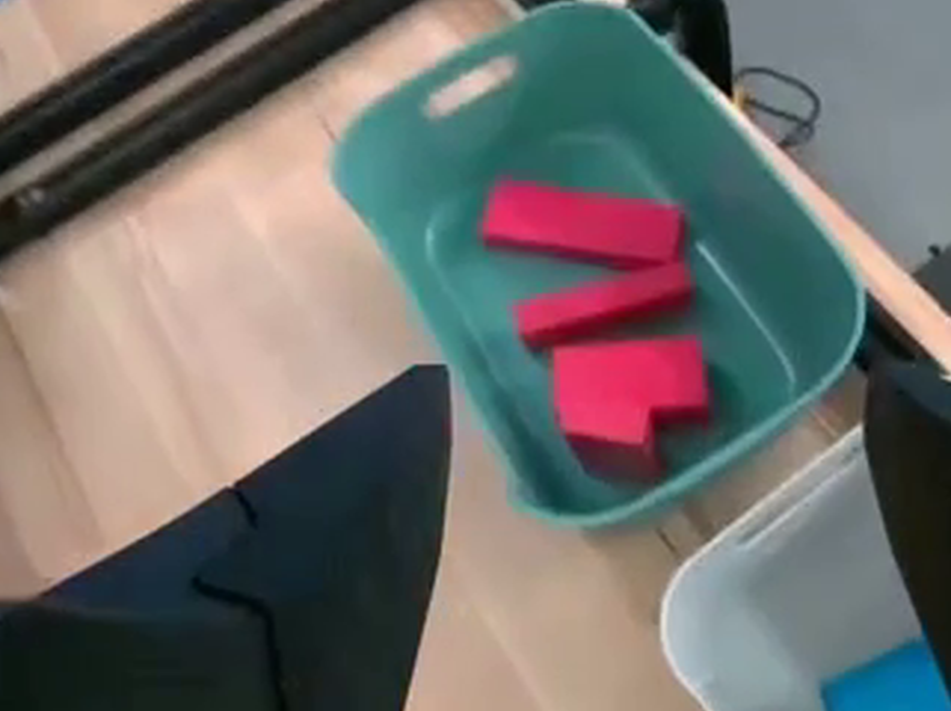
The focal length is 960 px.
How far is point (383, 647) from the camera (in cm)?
8.1
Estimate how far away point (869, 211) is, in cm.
137.5
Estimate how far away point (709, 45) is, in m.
0.472
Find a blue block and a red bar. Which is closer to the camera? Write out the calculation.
Blue block: at (887, 697), depth ≈ 31.9 cm
Red bar: at (623, 232), depth ≈ 42.5 cm
Depths: 31.9 < 42.5
Closer: blue block
